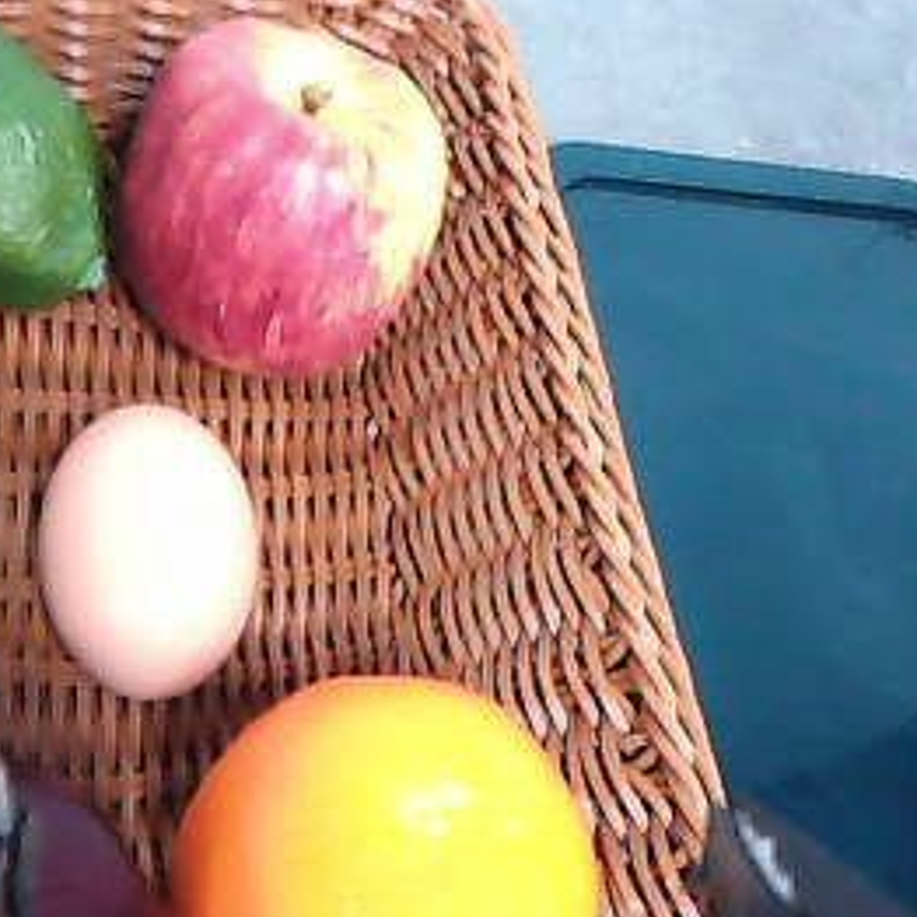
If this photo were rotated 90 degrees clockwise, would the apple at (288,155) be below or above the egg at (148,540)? below
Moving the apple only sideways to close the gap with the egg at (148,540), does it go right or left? left
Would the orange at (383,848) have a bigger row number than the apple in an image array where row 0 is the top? yes
